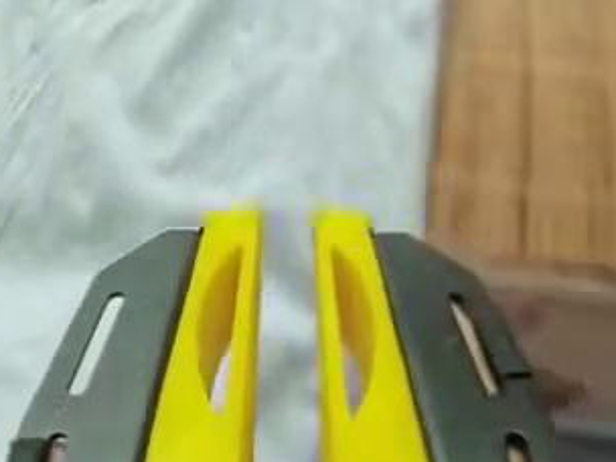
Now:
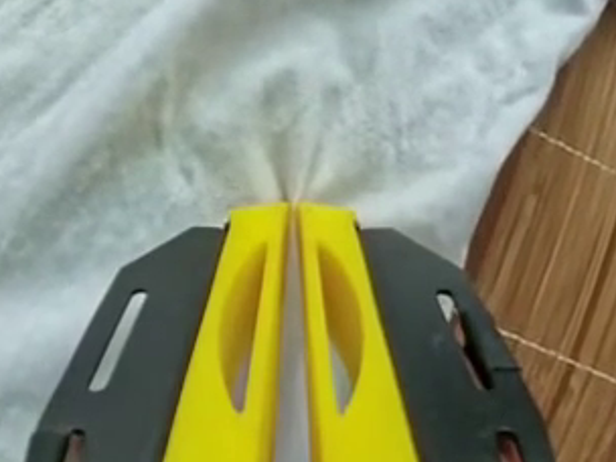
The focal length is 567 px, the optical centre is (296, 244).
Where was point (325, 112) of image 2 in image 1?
out of view
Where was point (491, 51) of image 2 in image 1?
out of view
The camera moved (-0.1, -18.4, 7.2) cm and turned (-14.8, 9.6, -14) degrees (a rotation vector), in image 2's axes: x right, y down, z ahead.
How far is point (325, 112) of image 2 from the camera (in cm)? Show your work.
In image 1: out of view, so can't triangulate
Depth ≈ 19.0 cm
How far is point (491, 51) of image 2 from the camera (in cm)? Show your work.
In image 1: out of view, so can't triangulate
Depth ≈ 19.1 cm
